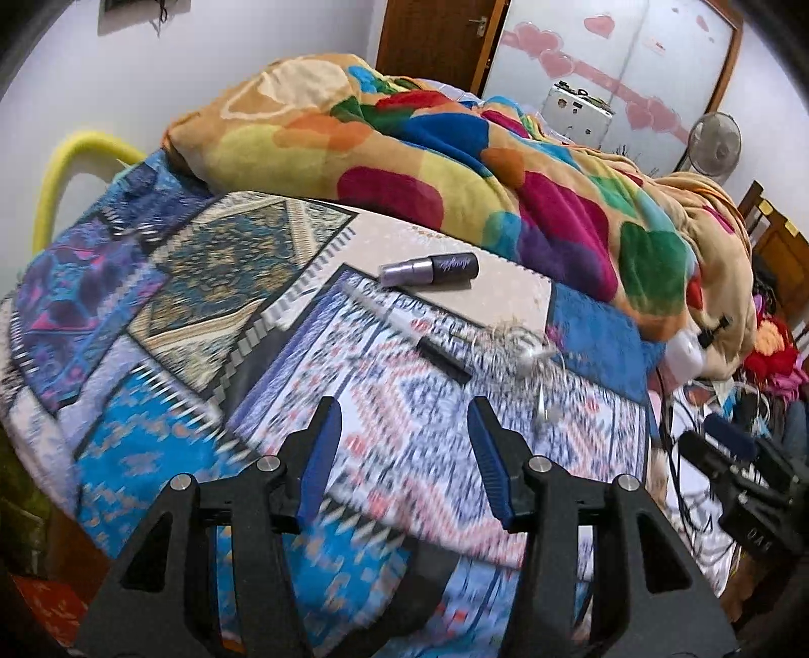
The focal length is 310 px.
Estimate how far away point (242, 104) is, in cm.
38.5
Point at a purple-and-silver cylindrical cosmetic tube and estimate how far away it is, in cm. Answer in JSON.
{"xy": [429, 270], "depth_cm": 25.1}
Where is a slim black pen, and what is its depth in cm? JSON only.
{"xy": [444, 355], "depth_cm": 22.5}
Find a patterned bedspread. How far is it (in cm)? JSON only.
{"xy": [167, 284], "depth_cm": 23.0}
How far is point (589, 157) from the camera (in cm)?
39.8
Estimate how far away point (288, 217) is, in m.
0.30
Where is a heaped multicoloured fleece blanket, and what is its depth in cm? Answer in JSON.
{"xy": [455, 167], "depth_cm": 35.3}
